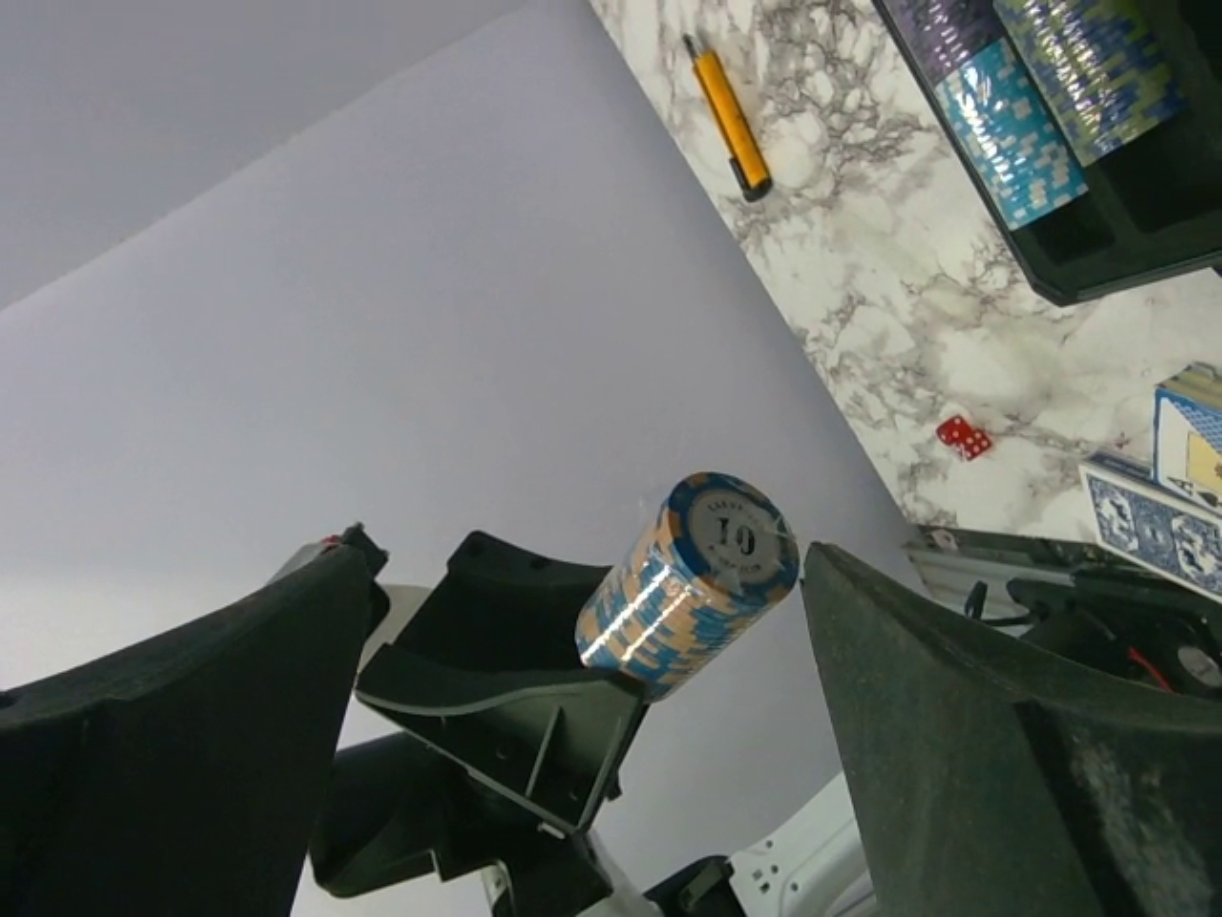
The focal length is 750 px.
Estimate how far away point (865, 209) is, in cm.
53.1
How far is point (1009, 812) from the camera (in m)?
0.071
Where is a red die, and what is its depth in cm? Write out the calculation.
Pixel: (969, 440)
Opposite edges: (944, 422), (981, 452)
Size in the image = √((981 − 944)² + (452 − 422)²) = 48 px
True size ≈ 3.5 cm
Distance from the camera = focal length × true size / size in the image = 750 × 3.5 / 48 = 54.7 cm
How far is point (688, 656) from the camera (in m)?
0.204
